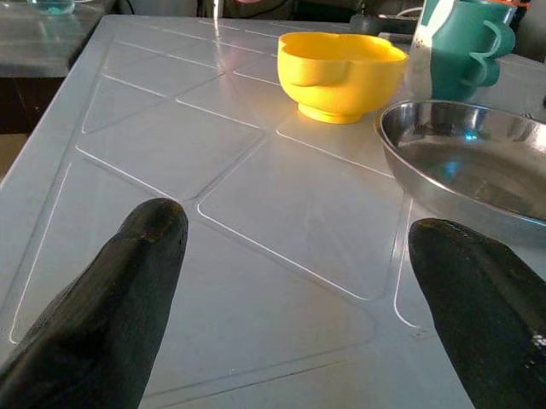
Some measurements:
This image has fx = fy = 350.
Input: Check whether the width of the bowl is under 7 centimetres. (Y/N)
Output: N.
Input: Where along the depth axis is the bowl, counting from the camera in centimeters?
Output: Around 24.7 centimetres.
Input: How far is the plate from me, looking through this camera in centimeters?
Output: Around 25.1 centimetres.
